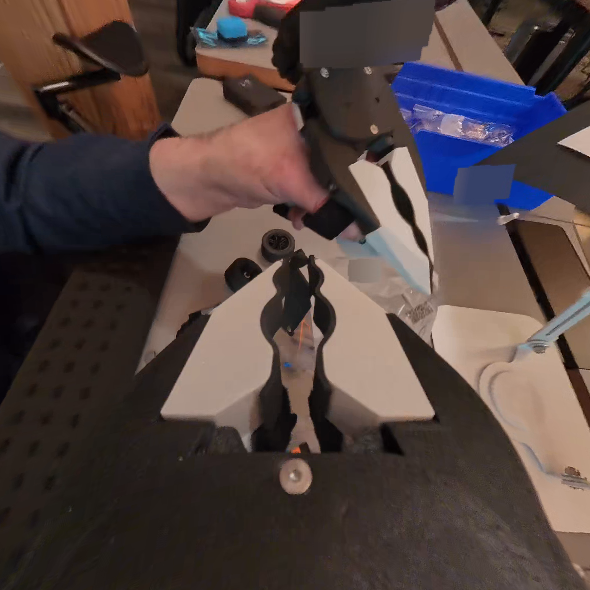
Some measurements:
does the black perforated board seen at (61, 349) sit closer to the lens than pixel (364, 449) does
no
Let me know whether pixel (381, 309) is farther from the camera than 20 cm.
no
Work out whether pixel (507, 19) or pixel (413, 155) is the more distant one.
pixel (507, 19)
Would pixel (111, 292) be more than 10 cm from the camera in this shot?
yes
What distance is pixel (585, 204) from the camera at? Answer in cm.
23.1
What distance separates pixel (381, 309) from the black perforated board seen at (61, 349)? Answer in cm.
30.4
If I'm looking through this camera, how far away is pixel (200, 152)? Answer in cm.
20.2
